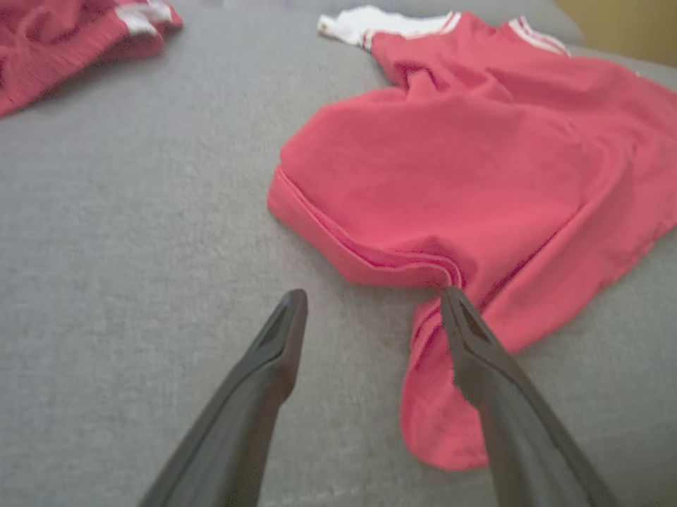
Please report the distance between the lens and the surface at (663, 271). No need to be exact. Its depth is about 0.19 m.
Please report the distance between the lens and the surface at (392, 339). No need to be exact. Its depth is about 0.15 m.
Please report the distance between the lens and the surface at (646, 422). No need to be exact. Its depth is about 0.15 m.
Please report the distance between the lens and the surface at (186, 238). No need to be exact. Its depth is about 0.17 m.
Please report the distance between the lens and the surface at (40, 198). No need to be exact. Its depth is about 0.18 m.
Please report the distance between the lens and the surface at (199, 446). No need to be exact. Its depth is about 0.07 m.
How far from the surface at (646, 422) is the surface at (392, 339)? No need to be exact. roughly 0.14 m
Work out how far the surface at (90, 383) is from the camera's viewpoint. No need to be exact. 0.13 m or so.
